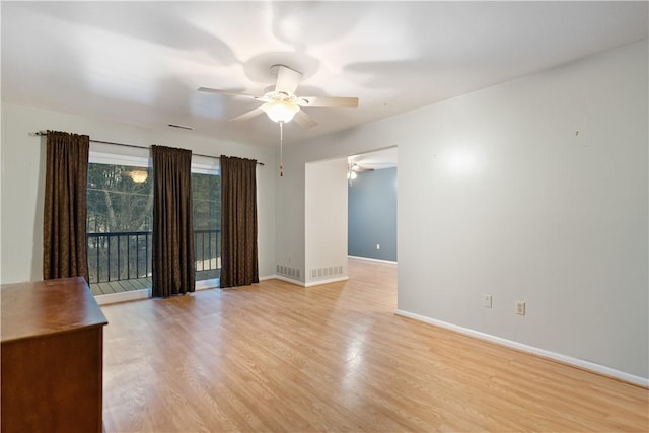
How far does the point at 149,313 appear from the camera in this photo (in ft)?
12.5

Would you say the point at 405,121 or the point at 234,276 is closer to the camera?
the point at 405,121

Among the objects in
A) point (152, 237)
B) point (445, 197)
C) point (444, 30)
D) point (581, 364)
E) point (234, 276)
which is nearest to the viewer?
point (444, 30)

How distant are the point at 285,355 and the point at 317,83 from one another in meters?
2.48

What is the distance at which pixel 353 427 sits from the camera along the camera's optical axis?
179 centimetres

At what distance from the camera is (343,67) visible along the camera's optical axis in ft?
8.57

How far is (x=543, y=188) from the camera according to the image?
2701 millimetres

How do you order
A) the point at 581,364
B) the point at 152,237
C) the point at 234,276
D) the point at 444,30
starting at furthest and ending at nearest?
the point at 234,276 → the point at 152,237 → the point at 581,364 → the point at 444,30

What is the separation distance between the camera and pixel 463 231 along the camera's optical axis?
3.24 metres

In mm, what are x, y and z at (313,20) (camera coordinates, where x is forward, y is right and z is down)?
(1988, -68, -1250)

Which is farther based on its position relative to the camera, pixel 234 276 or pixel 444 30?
pixel 234 276

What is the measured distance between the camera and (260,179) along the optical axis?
5.80 meters

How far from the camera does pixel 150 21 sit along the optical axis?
2.01 m

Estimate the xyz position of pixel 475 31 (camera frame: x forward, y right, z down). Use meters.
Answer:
(2.10, 1.01, -1.24)

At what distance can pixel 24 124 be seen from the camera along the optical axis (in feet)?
11.9

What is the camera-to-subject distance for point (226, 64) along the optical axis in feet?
8.41

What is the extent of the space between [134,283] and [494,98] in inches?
205

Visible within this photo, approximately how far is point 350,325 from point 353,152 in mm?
2324

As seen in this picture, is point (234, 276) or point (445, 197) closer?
point (445, 197)

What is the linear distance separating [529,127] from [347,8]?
6.47 ft

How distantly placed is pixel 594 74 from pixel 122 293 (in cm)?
572

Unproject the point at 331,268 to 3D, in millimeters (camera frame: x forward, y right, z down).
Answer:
(5707, 121, 948)

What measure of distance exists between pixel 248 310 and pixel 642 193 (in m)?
3.92
